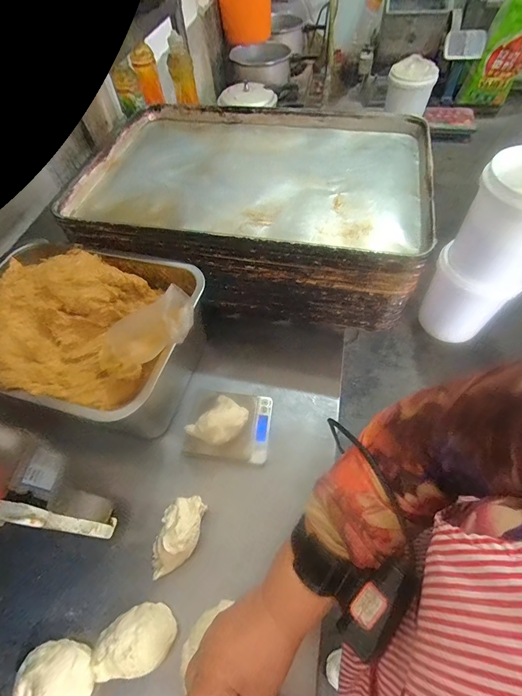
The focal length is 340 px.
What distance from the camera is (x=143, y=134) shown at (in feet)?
2.321

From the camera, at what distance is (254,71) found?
1653 mm

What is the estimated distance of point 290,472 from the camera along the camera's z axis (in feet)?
1.588

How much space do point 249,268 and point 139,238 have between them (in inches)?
7.09

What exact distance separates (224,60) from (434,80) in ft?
4.437

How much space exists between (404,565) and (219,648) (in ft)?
0.555

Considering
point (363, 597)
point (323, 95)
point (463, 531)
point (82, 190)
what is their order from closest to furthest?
point (463, 531) < point (363, 597) < point (82, 190) < point (323, 95)

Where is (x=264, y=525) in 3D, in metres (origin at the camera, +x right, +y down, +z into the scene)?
(0.004, 0.239, 0.457)

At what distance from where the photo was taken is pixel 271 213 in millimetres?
554

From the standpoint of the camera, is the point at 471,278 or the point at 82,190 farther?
the point at 471,278

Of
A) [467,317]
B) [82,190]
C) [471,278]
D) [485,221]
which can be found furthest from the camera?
[467,317]

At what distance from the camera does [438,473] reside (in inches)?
9.88

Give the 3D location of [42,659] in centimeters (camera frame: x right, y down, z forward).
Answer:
(-23.5, 33.4, 36.4)

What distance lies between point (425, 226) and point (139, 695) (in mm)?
695

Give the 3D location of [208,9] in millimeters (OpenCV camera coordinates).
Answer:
(-259, -1654, 1659)

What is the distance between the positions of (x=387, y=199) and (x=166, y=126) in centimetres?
50.6

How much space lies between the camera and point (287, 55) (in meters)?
1.706

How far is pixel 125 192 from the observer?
23.76 inches

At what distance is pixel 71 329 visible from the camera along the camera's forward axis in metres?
0.473

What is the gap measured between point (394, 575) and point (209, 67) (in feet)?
7.379

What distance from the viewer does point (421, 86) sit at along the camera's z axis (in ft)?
7.132

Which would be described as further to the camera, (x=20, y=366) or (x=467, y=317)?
(x=467, y=317)

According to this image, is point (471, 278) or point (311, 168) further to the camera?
point (471, 278)
